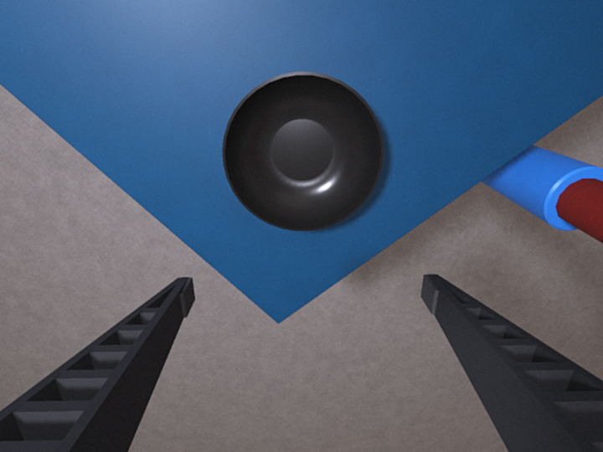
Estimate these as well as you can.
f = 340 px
what depth is the bowl at (302, 151) at
Give it in cm. Digits only. -> 42.7
What depth would a depth sensor at the camera report for the surface at (251, 140)? Give it in cm. Digits only. -> 41.1
Give me the depth of the surface at (145, 21). Give it in cm. Digits only. -> 36.7
From this vantage point, how far off is the surface at (375, 37)? Give it in cm. Digits only. -> 37.9
